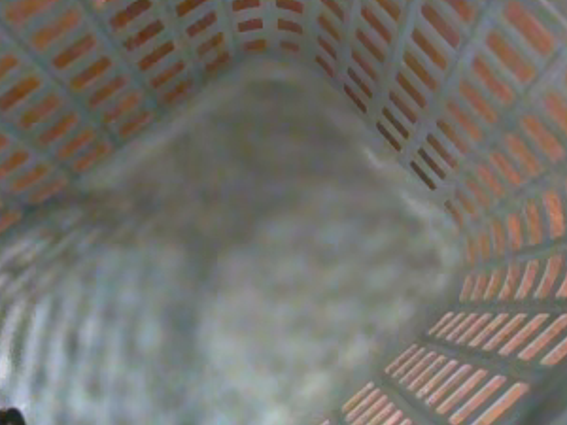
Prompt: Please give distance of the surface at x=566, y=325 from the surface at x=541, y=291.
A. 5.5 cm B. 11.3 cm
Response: A

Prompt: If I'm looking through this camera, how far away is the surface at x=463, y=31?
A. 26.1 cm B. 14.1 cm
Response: A

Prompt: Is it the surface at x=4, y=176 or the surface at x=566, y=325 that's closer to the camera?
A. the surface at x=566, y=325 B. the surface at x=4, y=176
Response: A

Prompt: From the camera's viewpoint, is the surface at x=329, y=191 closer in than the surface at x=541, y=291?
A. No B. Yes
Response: A

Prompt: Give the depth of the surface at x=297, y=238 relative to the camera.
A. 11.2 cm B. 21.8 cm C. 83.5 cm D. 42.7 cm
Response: D

